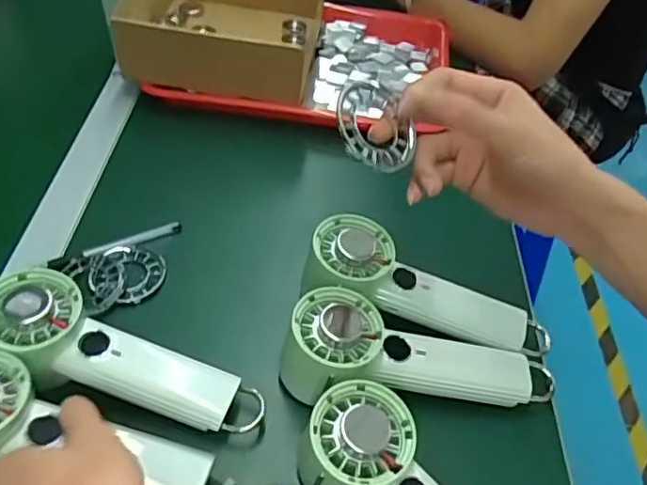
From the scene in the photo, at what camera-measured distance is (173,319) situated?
1.950 feet

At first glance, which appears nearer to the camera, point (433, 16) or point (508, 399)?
point (508, 399)

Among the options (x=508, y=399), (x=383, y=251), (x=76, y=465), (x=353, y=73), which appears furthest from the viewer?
(x=353, y=73)

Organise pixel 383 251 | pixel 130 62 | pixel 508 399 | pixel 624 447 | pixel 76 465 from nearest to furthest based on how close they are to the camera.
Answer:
pixel 76 465 → pixel 508 399 → pixel 383 251 → pixel 130 62 → pixel 624 447

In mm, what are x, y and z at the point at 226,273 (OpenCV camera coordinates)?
(-102, 32, 618)

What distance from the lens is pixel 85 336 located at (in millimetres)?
402

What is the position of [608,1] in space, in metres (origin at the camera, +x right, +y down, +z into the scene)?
(0.334, -0.282, 0.680)

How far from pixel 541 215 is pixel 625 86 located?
627mm

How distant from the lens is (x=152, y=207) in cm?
61.0

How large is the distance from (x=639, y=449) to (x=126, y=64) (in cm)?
117.0

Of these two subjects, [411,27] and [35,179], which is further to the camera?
[35,179]

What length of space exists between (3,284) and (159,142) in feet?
0.864

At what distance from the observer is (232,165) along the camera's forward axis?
622 millimetres

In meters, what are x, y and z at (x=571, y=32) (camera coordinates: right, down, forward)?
(0.302, -0.256, 0.709)

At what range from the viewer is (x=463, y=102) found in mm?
342

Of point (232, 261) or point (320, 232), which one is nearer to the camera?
point (320, 232)

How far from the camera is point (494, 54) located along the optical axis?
74.8 centimetres

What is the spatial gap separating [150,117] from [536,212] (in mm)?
423

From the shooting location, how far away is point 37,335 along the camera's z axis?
1.267 ft

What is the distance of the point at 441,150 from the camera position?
395mm

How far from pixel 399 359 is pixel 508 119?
0.176 m

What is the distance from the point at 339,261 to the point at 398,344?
0.248 feet

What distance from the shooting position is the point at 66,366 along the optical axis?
0.394m
